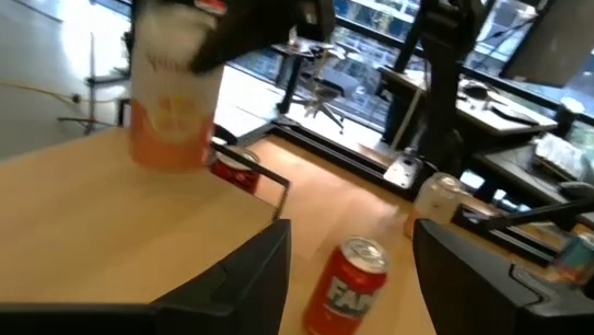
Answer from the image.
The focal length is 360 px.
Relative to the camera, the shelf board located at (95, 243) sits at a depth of 248 millimetres.
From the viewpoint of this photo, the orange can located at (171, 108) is 257 millimetres away.
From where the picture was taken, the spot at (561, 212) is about 630 millimetres away.
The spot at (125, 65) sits 3113 millimetres from the camera.
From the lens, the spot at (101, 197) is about 286 millimetres away.
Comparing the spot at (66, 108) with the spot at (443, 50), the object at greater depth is the spot at (66, 108).
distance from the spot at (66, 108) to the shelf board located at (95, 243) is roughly 2474 millimetres
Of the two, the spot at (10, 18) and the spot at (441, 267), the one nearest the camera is the spot at (441, 267).
